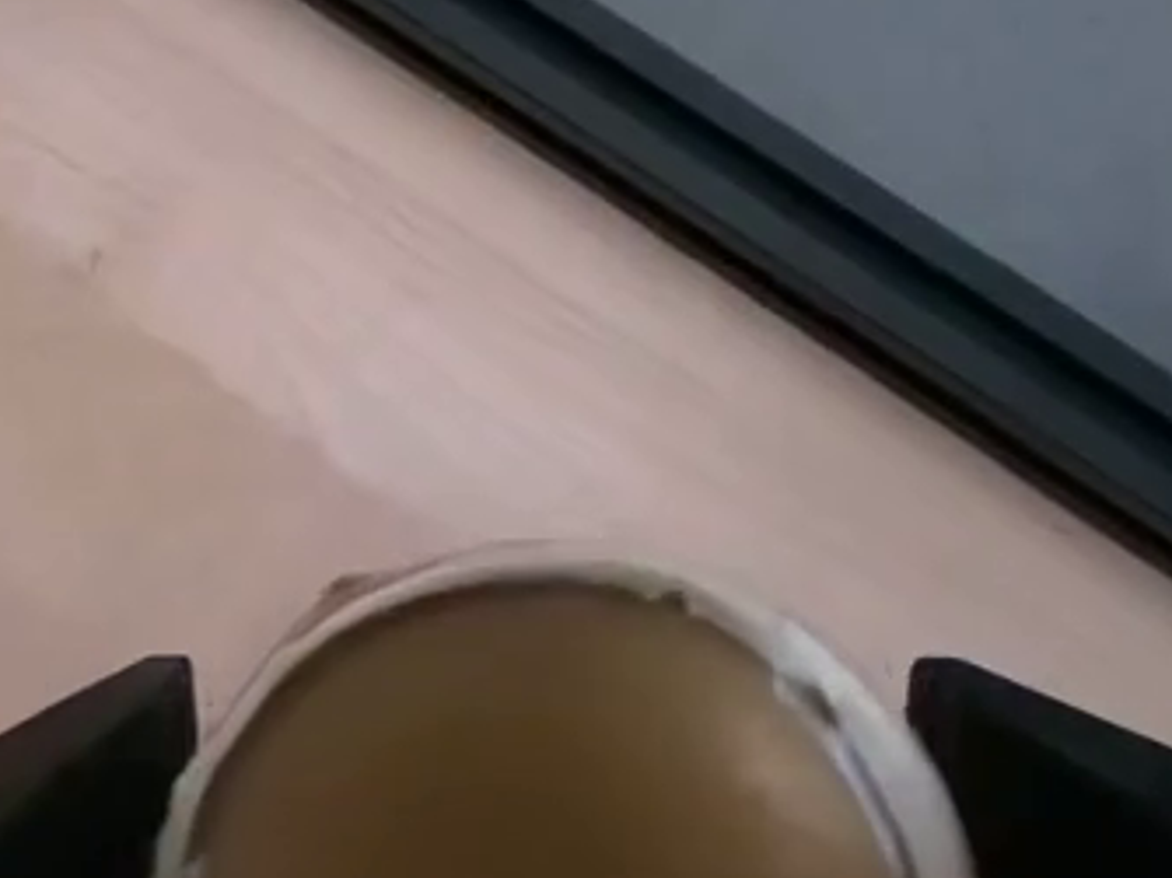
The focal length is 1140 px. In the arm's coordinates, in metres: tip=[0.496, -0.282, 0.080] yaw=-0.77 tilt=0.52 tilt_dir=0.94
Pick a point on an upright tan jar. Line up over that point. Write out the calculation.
Upright tan jar: pixel (561, 830)
Going straight down, the gripper lands at: (554, 693)
Error right in the image: about 0.000 m
Error up in the image: about -0.008 m
Image right, in the arm's axes = (cos(yaw), sin(yaw)) = (cos(-0.77), sin(-0.77)) = (0.718, -0.696)
Image up, in the arm's axes = (-sin(yaw), cos(yaw)) = (0.696, 0.718)
Move = error right * image right + error up * image up = 0.000 * (0.718, -0.696) + (-0.008) * (0.696, 0.718) = (-0.006, -0.006) m
Goal = tip + move = (0.496, -0.282) + (-0.006, -0.006) = (0.490, -0.288) m
Length of the move = sqrt((-0.006)^2 + (-0.006)^2) = 0.008 m
Already lined up (within 0.02 m)? 0.008 < 0.02, so yes
